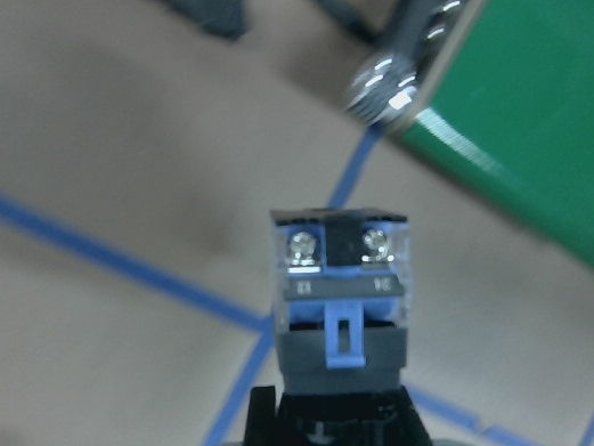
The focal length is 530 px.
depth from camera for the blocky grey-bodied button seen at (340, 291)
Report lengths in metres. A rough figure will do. 0.12 m
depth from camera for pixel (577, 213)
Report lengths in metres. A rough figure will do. 0.25 m
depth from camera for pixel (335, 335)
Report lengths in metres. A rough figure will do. 0.12 m
